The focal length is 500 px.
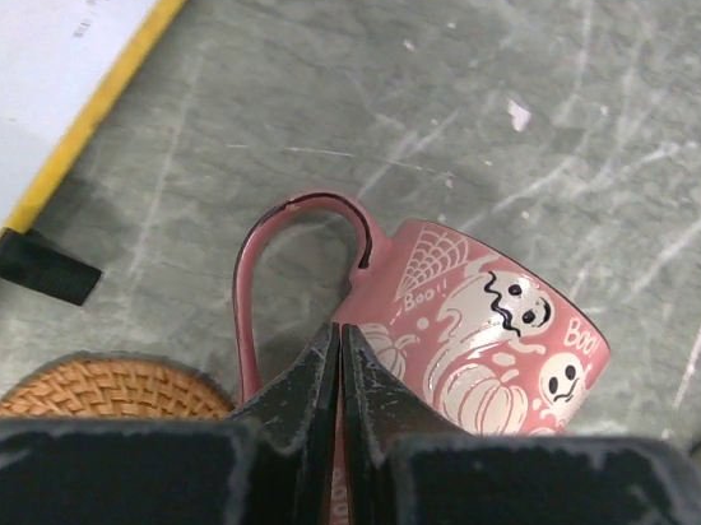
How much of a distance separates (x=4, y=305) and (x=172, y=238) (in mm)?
60

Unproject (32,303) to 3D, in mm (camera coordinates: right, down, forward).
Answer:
(-111, 14, 170)

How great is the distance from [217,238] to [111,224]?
0.123 feet

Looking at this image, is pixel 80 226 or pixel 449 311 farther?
pixel 80 226

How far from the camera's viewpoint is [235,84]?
0.187m

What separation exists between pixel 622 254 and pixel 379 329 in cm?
18.5

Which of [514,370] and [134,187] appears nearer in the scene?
[514,370]

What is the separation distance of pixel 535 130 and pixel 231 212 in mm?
148

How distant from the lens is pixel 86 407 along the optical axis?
0.174 m

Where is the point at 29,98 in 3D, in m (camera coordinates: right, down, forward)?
(-0.087, -0.045, 0.134)

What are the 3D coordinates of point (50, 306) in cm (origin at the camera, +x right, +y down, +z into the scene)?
(-10.5, 1.5, 17.2)

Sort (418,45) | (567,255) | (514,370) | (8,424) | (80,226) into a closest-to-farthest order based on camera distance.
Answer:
(8,424), (514,370), (80,226), (418,45), (567,255)

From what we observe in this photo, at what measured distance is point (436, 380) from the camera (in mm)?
141

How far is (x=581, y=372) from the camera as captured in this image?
0.506 feet

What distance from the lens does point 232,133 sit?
188 millimetres

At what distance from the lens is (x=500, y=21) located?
22.5 cm

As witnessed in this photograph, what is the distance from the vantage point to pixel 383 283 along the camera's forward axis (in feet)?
0.504

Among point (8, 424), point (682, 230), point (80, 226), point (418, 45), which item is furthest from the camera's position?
point (682, 230)

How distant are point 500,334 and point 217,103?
12.9 centimetres

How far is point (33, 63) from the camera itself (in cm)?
13.2

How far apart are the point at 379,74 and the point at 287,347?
11.9cm

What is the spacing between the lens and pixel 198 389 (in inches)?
7.49

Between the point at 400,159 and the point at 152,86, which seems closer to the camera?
the point at 152,86
